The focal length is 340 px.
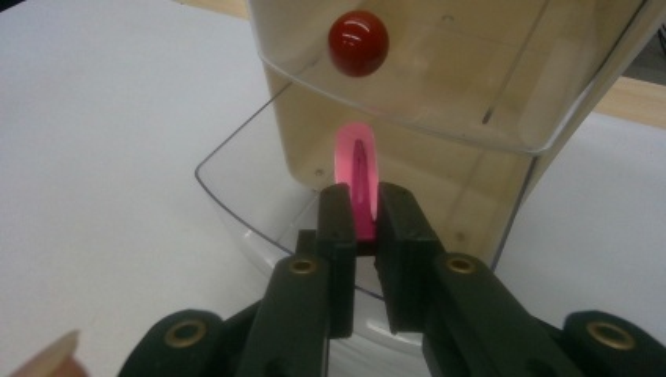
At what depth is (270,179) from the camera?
24.4cm

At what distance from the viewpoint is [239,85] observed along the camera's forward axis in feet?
1.030

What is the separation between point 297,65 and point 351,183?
0.194 ft

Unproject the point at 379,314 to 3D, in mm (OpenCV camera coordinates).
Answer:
(25, 68, 184)

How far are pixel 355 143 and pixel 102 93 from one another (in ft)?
0.988

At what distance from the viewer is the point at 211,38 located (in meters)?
0.362

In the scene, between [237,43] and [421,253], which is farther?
[237,43]

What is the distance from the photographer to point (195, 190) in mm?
244

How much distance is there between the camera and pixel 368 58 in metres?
0.094

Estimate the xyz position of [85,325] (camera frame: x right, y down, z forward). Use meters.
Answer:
(-0.139, 0.078, 0.191)

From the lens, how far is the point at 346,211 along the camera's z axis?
0.089 meters

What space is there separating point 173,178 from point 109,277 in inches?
3.09

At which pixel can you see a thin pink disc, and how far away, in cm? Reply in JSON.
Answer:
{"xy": [357, 168], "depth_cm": 11.9}

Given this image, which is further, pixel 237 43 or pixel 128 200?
pixel 237 43

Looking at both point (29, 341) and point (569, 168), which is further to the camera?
point (569, 168)

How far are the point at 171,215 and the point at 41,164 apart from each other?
131mm

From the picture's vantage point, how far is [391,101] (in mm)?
121

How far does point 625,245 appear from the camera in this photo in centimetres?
20.3
